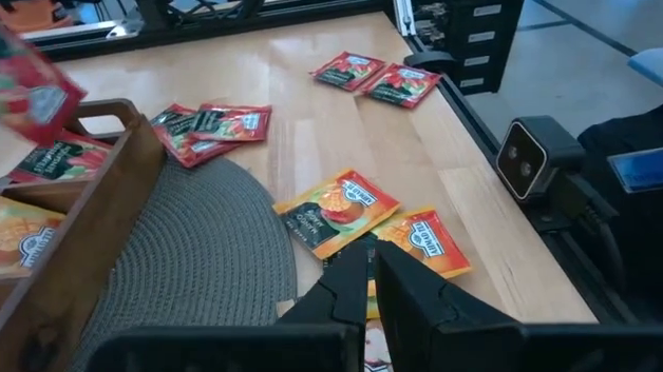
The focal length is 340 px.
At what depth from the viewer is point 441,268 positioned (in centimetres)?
19.6

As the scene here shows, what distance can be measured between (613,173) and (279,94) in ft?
1.590

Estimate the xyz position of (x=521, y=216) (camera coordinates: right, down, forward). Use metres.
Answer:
(0.132, 0.021, 0.234)

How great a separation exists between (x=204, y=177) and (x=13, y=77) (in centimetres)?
13.8

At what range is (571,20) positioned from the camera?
2.041 meters

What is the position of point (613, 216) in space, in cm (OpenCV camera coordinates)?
(15.5, 1.7, 18.4)

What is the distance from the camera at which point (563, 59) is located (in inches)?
69.61

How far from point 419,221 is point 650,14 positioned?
2.725 metres

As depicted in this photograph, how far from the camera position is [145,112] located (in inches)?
15.62

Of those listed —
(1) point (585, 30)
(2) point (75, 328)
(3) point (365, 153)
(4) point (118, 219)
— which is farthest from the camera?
(1) point (585, 30)

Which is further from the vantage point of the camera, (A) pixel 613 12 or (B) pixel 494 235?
(A) pixel 613 12

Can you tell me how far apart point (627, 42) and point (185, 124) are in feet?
7.667

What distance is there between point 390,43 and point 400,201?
0.290 metres

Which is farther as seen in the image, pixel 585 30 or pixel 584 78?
pixel 585 30

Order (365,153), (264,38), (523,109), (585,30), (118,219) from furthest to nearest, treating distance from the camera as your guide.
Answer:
(585,30)
(523,109)
(264,38)
(365,153)
(118,219)

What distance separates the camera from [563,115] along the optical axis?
4.758 ft

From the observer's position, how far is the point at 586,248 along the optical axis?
8.18 inches

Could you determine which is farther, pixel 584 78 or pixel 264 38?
pixel 584 78

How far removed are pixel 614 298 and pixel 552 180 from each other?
7.5cm

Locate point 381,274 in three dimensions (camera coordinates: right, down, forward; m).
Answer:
(0.014, 0.024, 0.093)

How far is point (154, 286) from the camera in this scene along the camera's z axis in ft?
0.735

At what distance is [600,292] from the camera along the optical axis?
19.1 cm

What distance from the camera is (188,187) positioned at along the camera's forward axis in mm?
293
